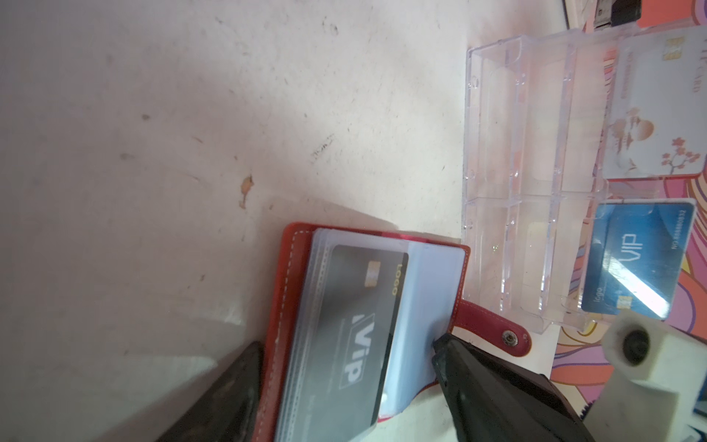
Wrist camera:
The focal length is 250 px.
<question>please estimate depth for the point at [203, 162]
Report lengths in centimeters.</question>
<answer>about 7.6 cm</answer>
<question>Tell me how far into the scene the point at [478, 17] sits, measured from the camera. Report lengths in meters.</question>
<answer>about 0.168 m</answer>
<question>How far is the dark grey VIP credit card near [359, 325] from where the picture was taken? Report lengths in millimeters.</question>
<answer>about 111 mm</answer>
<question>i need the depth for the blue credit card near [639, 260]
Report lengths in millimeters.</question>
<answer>about 192 mm</answer>
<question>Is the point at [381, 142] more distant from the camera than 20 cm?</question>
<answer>nope</answer>
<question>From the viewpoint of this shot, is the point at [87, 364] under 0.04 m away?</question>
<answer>nope</answer>
